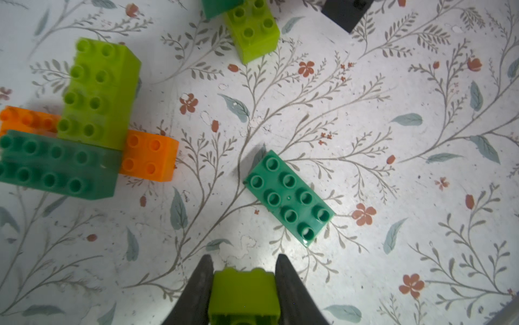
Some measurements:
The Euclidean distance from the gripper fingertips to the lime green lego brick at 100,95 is 13.2 centimeters.
